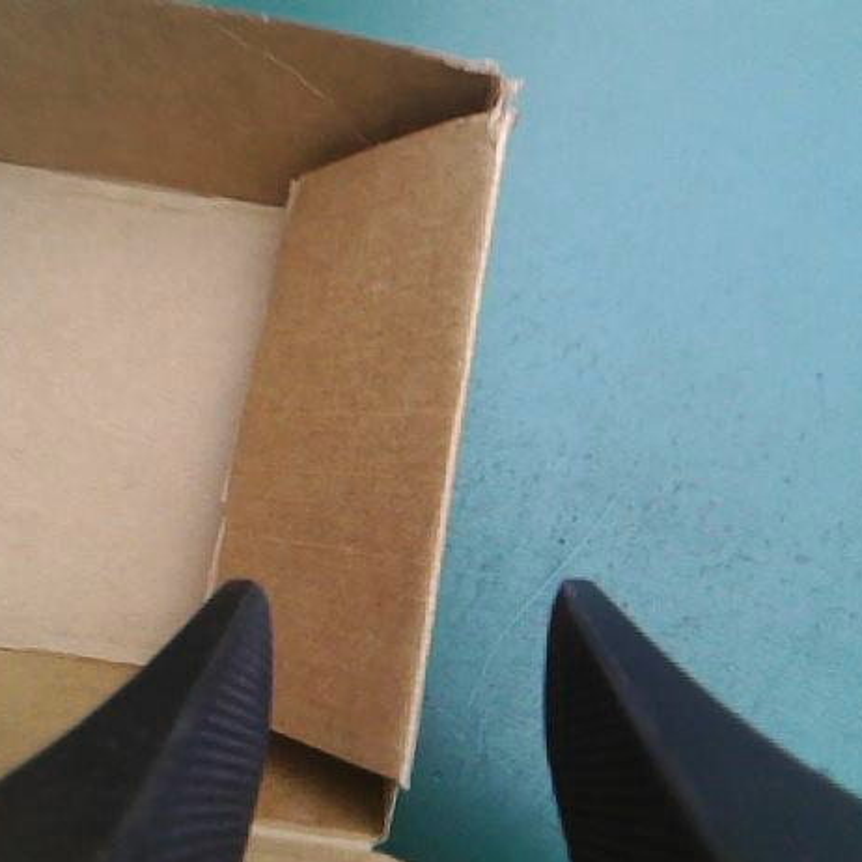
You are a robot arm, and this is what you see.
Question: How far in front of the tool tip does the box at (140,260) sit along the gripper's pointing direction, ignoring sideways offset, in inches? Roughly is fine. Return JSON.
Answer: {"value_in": 9}

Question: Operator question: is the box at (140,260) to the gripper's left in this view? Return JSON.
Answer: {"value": true}

